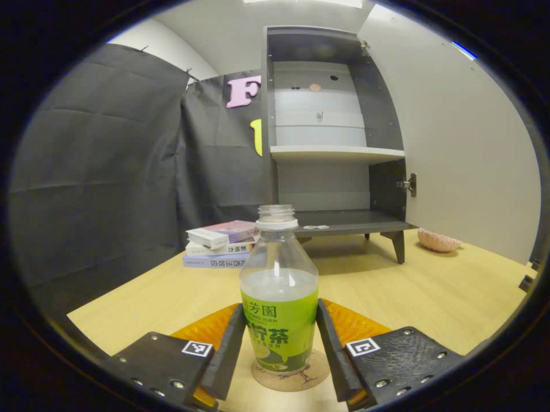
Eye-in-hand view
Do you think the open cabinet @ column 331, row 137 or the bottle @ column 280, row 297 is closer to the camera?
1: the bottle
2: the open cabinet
1
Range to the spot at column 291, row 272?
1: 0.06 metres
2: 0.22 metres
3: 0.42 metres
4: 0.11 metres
4
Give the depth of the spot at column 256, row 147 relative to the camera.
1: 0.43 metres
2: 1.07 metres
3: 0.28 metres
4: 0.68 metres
2
